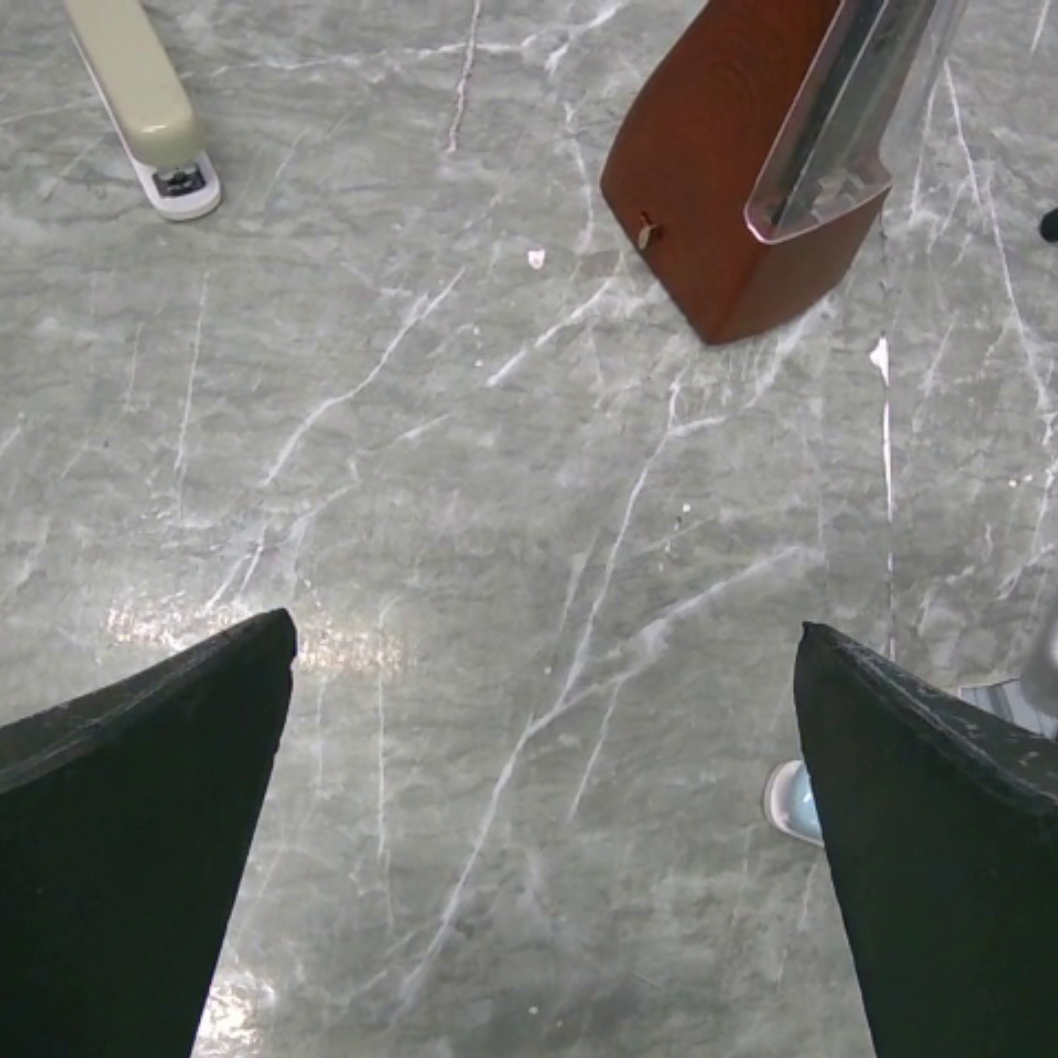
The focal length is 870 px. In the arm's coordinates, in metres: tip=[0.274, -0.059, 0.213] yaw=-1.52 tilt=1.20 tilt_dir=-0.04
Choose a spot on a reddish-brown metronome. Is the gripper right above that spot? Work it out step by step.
Reddish-brown metronome: at (746, 199)
Where the gripper would land: (439, 731)
Offset right in the image ≈ 0.100 m
Offset up in the image ≈ 0.203 m
Image right, in the arm's axes = (cos(yaw), sin(yaw)) = (cos(-1.52), sin(-1.52)) = (0.051, -0.999)
Image up, in the arm's axes = (-sin(yaw), cos(yaw)) = (0.999, 0.051)
Move = offset right × image right + offset up × image up = 0.100 × (0.051, -0.999) + 0.203 × (0.999, 0.051) = (0.208, -0.090) m
Target = tip + move = (0.274, -0.059) + (0.208, -0.090) = (0.482, -0.149) m
Length of the move = √(0.208² + (-0.090)²) = 0.227 m
Lined up (within 0.02 m)? 0.227 ≥ 0.02, so no
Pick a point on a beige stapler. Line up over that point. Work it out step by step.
Beige stapler: at (148, 104)
Where the gripper would land: (439, 731)
Offset right in the image ≈ -0.130 m
Offset up in the image ≈ 0.224 m
Image right, in the arm's axes = (cos(yaw), sin(yaw)) = (cos(-1.52), sin(-1.52)) = (0.051, -0.999)
Image up, in the arm's axes = (-sin(yaw), cos(yaw)) = (0.999, 0.051)
Move = offset right × image right + offset up × image up = -0.130 × (0.051, -0.999) + 0.224 × (0.999, 0.051) = (0.217, 0.141) m
Target = tip + move = (0.274, -0.059) + (0.217, 0.141) = (0.491, 0.082) m
Length of the move = √(0.217² + 0.141²) = 0.259 m
Lined up to begin with (within 0.02 m)? 0.259 ≥ 0.02, so no
